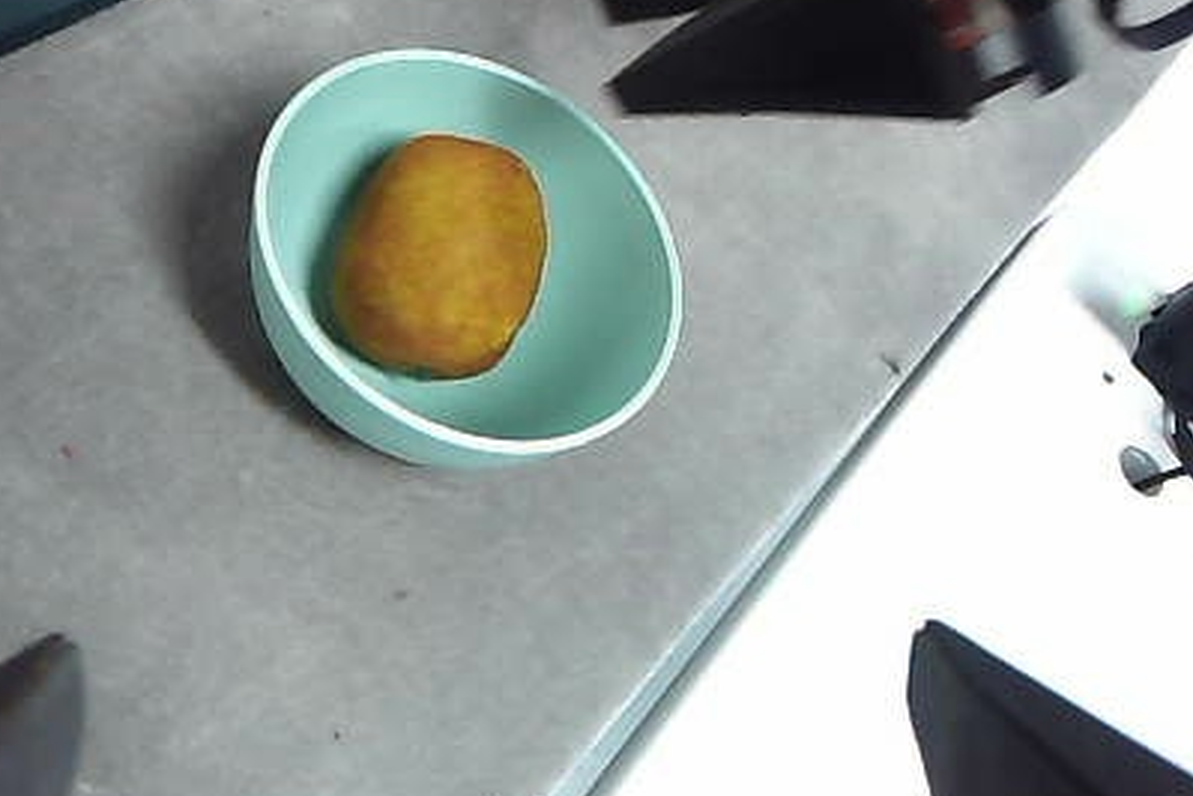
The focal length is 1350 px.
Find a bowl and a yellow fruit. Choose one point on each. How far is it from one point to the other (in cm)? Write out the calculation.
Bowl: pixel (587, 360), depth ≈ 38.4 cm
Yellow fruit: pixel (441, 249), depth ≈ 36.2 cm
Offset across the image ≈ 5.0 cm
Depth offset = 38.4 - 36.2 = 2.2 cm
Total distance = sqrt(offset across the image^2 + depth offset^2) = sqrt(5.0^2 + 2.2^2) = 5.5 cm
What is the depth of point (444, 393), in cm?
39.1
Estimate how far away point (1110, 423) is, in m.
0.506
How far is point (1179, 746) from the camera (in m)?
0.448
